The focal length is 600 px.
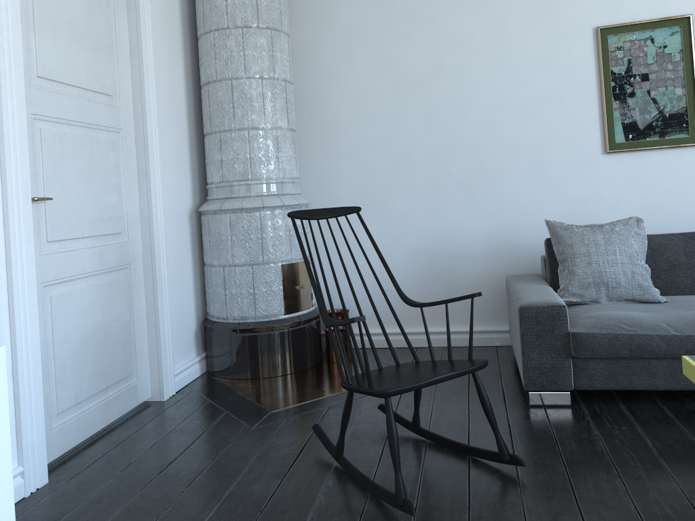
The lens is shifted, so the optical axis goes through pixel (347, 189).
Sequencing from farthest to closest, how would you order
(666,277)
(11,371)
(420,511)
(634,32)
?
(634,32) > (666,277) > (11,371) > (420,511)

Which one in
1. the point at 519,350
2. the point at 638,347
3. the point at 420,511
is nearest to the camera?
the point at 420,511

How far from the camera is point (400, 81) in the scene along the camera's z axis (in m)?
4.09

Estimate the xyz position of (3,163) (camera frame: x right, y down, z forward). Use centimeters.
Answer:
(-130, -10, 227)

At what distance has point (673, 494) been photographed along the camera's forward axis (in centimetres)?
196

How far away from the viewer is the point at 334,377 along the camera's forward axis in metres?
3.49

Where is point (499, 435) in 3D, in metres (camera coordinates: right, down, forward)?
(0.56, 0.91, 2.22)

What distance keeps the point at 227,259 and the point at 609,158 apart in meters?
2.50

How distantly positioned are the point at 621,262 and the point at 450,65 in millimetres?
1674

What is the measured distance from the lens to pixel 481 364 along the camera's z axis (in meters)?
2.22

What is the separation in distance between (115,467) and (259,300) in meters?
1.30

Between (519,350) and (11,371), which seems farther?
(519,350)

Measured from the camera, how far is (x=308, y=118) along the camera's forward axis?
422 cm

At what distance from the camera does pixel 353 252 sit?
4.16 m

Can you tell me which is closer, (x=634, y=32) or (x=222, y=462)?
(x=222, y=462)

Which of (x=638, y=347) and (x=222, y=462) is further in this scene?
(x=638, y=347)

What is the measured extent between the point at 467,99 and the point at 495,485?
2.53m

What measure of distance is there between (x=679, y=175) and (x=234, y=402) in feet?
9.83

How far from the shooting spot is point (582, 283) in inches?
125

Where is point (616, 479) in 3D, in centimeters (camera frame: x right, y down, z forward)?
(94, 101, 208)

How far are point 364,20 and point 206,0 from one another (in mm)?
1079

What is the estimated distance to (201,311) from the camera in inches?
152

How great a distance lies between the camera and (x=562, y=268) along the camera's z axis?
10.8ft
